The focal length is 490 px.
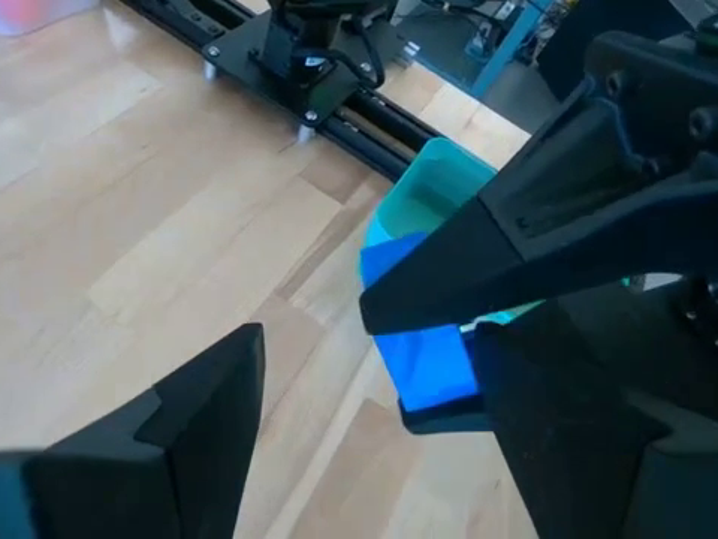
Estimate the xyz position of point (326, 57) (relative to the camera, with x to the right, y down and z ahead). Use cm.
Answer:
(-2.9, -18.9, 43.1)

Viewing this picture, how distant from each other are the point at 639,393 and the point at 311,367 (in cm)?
26.3

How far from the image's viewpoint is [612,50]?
104mm

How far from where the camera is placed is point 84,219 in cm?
32.0

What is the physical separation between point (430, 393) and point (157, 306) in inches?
9.35

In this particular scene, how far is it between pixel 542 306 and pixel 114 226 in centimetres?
29.1

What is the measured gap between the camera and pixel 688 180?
0.083m

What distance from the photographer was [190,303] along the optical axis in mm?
317

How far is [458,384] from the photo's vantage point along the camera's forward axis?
0.397 ft

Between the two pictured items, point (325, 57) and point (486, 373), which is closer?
point (486, 373)

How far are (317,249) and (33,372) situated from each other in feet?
0.671

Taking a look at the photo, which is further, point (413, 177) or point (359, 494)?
point (413, 177)

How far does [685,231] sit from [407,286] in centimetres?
5.0

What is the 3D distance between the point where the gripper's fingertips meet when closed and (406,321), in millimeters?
11

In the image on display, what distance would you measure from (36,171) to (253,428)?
32.7 centimetres

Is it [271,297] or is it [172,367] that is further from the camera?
[271,297]

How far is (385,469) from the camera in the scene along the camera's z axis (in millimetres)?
305

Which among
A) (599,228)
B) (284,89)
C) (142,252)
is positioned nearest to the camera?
(599,228)

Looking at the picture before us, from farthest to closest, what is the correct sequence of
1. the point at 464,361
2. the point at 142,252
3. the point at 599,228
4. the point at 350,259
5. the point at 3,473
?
the point at 350,259 > the point at 142,252 > the point at 464,361 > the point at 599,228 > the point at 3,473

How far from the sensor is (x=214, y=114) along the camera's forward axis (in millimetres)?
413

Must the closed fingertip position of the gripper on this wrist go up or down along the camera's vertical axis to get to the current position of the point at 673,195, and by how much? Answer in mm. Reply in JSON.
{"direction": "up", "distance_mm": 31}

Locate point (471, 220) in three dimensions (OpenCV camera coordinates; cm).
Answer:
(2.4, -1.1, 10.7)

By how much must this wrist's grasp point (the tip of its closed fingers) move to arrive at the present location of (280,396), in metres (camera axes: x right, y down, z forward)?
(-0.054, 0.062, 0.196)

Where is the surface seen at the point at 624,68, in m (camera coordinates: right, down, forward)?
(0.054, -0.041, 0.102)

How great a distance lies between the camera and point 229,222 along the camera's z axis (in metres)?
0.361

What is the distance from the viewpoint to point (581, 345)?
0.418 feet

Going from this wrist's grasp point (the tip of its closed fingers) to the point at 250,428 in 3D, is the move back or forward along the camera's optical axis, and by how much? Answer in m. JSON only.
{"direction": "back", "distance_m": 0.019}
